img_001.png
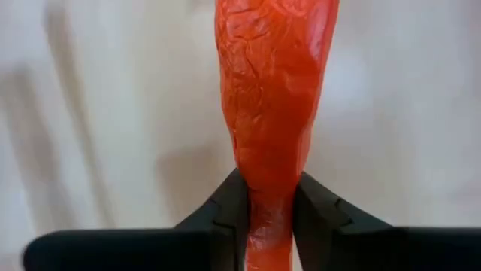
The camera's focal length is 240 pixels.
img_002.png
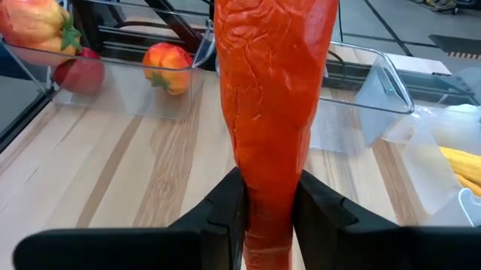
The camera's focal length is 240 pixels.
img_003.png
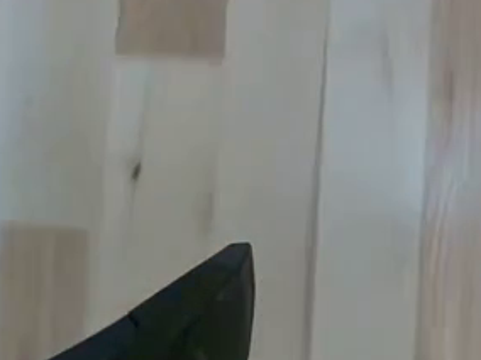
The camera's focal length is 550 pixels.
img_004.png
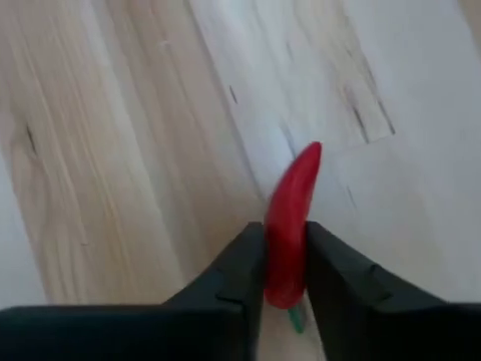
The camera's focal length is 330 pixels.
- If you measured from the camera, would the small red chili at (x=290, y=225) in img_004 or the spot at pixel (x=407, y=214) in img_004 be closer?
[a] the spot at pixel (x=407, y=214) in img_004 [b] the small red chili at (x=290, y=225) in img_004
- b
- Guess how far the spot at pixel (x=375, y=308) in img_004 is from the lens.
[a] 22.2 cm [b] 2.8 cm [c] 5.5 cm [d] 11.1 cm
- c
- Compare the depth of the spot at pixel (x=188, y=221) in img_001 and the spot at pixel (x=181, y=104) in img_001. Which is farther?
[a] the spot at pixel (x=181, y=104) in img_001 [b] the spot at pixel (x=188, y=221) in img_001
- a
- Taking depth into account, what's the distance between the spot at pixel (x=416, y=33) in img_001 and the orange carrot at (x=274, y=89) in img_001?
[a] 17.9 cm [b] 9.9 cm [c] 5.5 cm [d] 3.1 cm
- b
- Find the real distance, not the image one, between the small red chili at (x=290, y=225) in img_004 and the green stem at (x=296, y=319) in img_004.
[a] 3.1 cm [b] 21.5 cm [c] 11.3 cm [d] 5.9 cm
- a
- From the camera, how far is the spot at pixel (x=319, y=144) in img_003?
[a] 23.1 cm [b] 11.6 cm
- a
